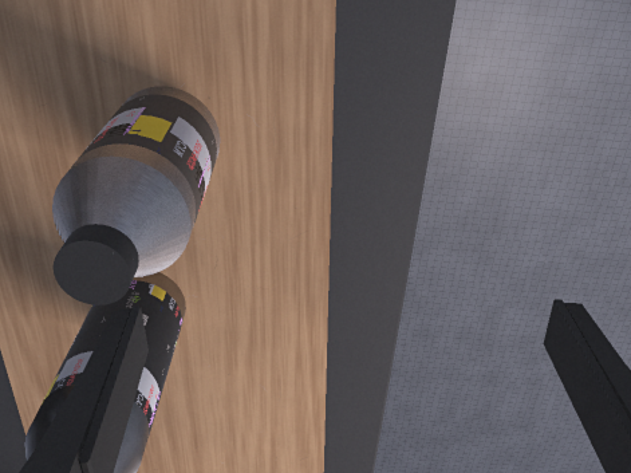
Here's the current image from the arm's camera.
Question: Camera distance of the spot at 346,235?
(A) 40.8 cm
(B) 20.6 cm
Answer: (A)

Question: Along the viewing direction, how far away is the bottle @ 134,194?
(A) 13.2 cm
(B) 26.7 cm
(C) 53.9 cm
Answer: (B)

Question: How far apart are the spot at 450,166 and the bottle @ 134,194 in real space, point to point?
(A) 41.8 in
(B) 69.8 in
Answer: (A)

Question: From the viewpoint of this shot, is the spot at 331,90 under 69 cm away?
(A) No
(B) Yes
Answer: (B)

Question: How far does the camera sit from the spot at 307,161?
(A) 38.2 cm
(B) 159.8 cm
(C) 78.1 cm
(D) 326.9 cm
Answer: (A)

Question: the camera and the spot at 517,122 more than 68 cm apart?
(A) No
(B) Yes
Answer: (B)

